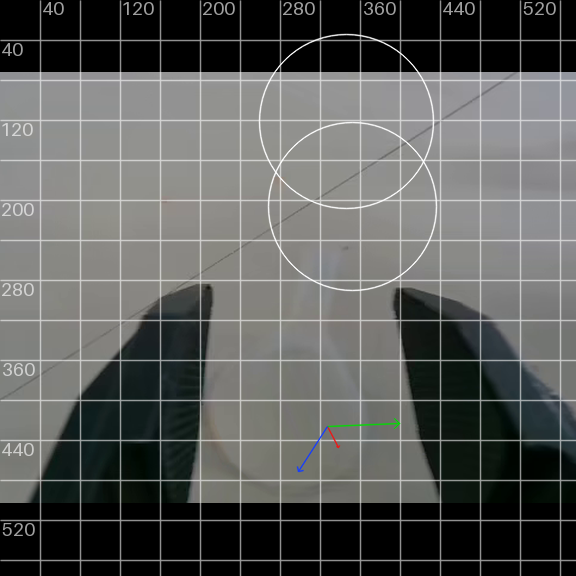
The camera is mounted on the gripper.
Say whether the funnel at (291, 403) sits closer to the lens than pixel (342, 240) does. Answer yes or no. Yes.
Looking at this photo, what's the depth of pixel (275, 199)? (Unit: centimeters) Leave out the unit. 27.4
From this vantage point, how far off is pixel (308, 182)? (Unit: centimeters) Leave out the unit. 29.2
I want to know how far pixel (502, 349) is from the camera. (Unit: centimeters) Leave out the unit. 7.1
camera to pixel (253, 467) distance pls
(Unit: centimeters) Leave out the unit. 14.9
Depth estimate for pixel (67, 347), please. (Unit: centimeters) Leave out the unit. 18.1
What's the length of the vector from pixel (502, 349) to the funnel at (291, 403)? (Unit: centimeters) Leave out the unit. 10.5
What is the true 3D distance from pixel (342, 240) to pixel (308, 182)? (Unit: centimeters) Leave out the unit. 6.0
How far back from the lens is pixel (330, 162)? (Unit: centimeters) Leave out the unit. 31.3
